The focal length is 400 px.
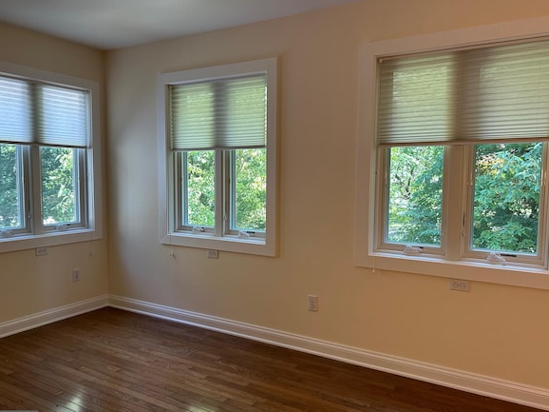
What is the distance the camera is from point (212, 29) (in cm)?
353

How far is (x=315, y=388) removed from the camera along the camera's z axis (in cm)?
271

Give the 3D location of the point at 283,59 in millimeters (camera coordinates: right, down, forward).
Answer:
(72, -1184, 3243)

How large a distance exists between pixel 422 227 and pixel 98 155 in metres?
3.26

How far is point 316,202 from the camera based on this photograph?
3.17 m

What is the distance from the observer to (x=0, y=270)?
3461mm

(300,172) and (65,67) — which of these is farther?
(65,67)

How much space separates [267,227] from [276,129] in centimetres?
82

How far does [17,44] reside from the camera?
11.4 ft

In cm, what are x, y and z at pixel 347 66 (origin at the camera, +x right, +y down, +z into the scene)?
(54, -104, 299)

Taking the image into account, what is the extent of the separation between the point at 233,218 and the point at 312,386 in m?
1.63

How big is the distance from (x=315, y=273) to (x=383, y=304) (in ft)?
1.85

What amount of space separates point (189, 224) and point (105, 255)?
1.14m

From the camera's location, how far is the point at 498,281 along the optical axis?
2.60 metres

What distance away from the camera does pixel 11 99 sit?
137 inches

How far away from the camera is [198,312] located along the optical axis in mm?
3823

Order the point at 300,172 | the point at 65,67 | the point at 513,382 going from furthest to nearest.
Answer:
the point at 65,67
the point at 300,172
the point at 513,382

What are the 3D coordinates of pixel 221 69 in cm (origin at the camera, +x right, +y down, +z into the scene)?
(-46, -119, 349)

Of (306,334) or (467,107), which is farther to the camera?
(306,334)

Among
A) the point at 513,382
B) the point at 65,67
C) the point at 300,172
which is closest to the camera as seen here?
the point at 513,382

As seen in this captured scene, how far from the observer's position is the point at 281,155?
3291 millimetres

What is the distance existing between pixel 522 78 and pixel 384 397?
2.20 m

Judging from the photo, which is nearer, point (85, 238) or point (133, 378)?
point (133, 378)
